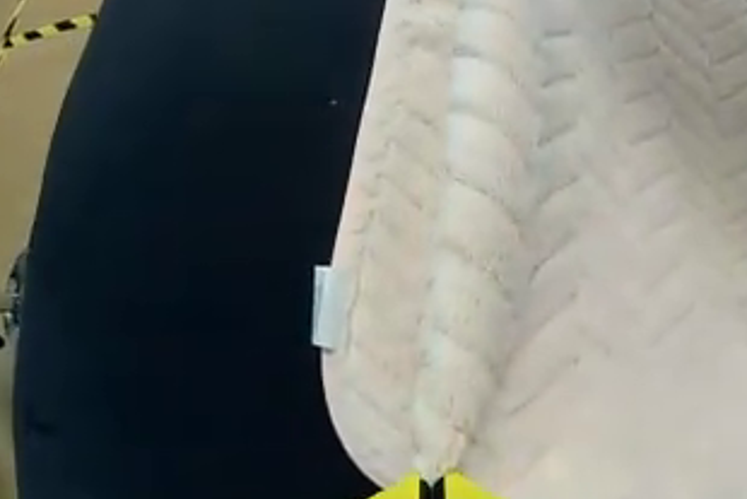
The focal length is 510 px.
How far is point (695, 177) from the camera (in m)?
0.176
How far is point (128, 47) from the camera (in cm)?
22.4
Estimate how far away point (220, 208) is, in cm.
20.6
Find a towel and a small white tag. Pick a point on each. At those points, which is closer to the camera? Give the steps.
Towel: at (584, 290), depth ≈ 16.5 cm
Small white tag: at (326, 326), depth ≈ 19.5 cm
Comparison: 16.5 < 19.5
Answer: towel
